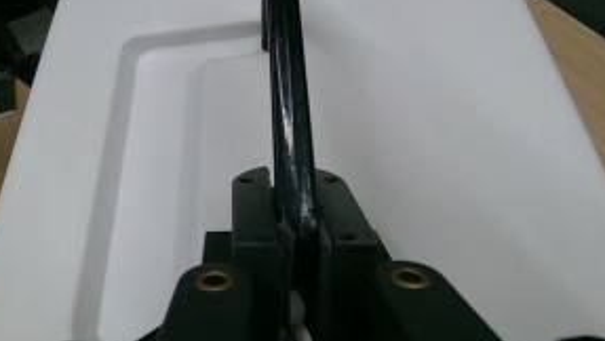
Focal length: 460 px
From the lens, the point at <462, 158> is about 6.6 in away.
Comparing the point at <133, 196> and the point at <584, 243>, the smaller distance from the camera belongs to the point at <584, 243>.
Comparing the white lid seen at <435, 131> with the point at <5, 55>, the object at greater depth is the point at <5, 55>.
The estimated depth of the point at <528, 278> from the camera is 5.0 in.
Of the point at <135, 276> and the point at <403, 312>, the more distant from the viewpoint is the point at <135, 276>.
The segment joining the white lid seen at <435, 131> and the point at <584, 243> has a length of 2.4 in.
